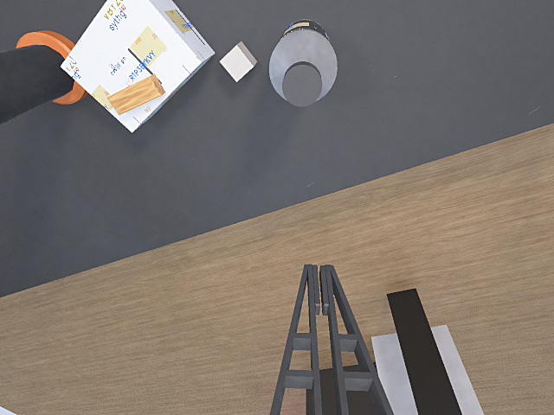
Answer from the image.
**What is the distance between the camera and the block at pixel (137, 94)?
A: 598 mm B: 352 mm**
B

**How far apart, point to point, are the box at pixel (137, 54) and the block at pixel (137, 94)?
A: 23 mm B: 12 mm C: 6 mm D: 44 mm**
D

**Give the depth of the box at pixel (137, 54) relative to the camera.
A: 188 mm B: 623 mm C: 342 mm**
C

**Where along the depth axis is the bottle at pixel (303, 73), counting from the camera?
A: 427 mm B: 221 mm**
B

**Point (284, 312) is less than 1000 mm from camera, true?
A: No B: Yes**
A

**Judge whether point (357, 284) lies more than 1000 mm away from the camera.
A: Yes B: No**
A

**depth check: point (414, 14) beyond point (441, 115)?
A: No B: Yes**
A

